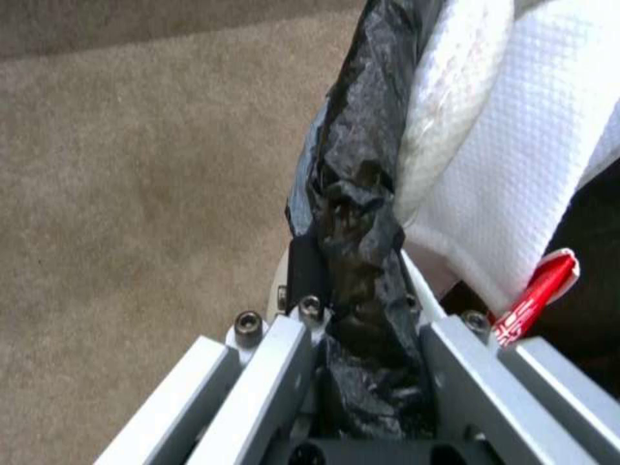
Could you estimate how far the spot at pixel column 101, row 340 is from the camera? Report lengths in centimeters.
38 cm
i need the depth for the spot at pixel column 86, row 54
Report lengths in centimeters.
51 cm
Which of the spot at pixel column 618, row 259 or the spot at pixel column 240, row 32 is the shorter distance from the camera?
the spot at pixel column 618, row 259
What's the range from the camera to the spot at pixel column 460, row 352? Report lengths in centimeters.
8 cm
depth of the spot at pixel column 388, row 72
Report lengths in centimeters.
10 cm
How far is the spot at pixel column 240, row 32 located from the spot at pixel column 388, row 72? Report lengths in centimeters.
60 cm
